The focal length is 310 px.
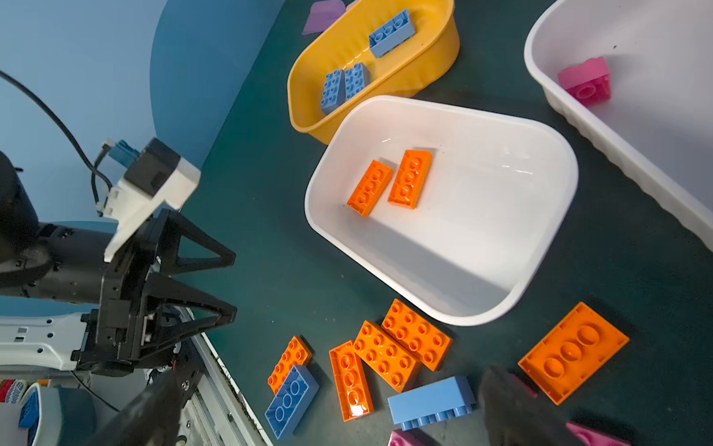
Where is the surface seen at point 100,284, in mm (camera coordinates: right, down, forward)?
(-203, 46, 230)

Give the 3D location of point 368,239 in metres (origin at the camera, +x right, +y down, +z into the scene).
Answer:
(0.012, 0.018, 0.380)

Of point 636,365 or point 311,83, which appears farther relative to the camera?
point 311,83

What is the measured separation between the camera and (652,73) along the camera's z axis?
0.924ft

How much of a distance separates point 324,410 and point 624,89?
1.321 ft

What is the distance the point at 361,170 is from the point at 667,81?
0.284 meters

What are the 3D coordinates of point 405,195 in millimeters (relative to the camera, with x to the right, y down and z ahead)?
(53, -30, 361)

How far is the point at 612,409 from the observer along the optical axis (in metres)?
0.237

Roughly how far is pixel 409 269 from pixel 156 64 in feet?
2.174

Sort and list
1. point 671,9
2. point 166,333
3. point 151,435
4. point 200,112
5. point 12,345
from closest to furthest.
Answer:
point 151,435 → point 166,333 → point 671,9 → point 12,345 → point 200,112

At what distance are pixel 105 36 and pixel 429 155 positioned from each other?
25.70 inches

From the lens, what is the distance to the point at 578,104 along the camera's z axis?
0.803 ft

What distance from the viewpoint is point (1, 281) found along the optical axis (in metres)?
0.202

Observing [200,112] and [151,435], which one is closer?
[151,435]

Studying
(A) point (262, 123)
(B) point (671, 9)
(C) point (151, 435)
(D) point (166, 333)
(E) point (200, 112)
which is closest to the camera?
(C) point (151, 435)

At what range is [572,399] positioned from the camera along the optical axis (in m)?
0.249

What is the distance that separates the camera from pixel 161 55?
61.3 centimetres

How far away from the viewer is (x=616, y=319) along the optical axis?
0.250 metres

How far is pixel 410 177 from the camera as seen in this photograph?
36.9cm

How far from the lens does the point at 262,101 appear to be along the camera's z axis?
0.646 m

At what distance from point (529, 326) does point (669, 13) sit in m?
0.276

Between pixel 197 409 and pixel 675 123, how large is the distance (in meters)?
0.615

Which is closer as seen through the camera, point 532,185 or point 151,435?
point 151,435
